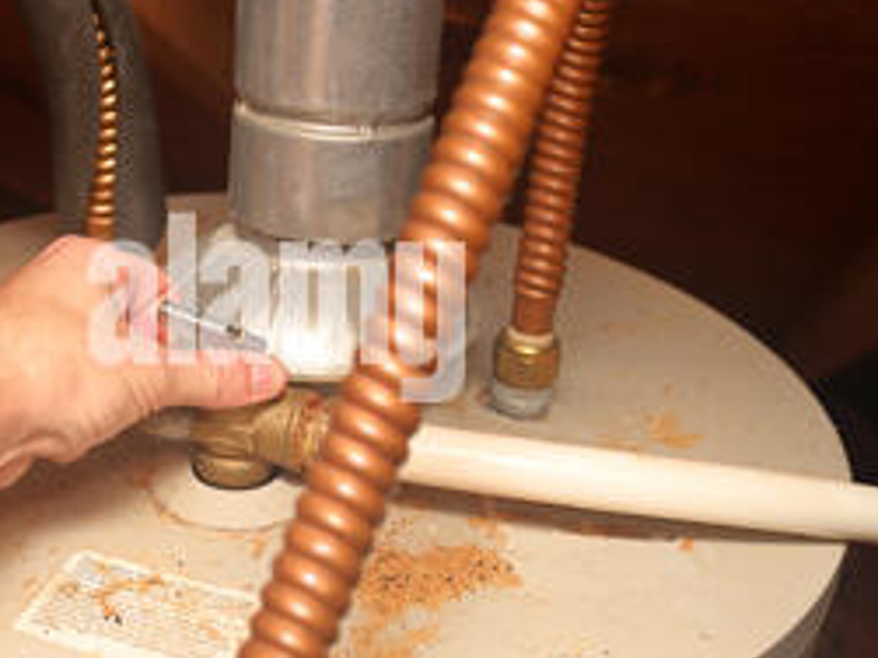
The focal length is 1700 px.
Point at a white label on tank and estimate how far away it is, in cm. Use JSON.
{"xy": [141, 617], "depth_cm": 73.3}
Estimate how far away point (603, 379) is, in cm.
91.8
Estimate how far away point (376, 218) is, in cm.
77.7
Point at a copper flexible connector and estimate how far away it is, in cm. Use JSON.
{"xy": [414, 313], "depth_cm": 57.7}
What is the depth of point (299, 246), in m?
0.788
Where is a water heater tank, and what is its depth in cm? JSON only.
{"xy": [425, 649], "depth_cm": 72.6}
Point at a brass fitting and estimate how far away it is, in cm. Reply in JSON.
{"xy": [260, 439], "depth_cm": 78.3}
